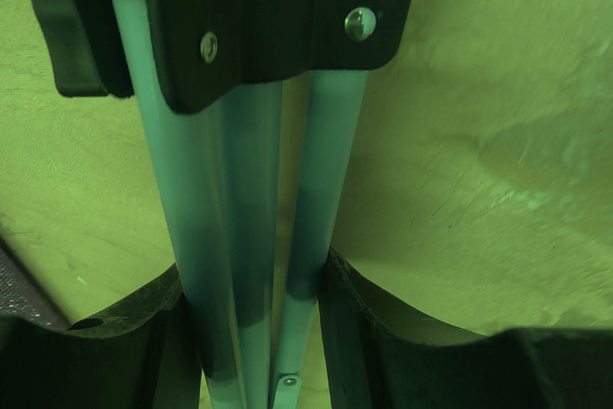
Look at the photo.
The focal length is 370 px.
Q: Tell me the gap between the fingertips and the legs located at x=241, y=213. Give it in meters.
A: 0.059 metres
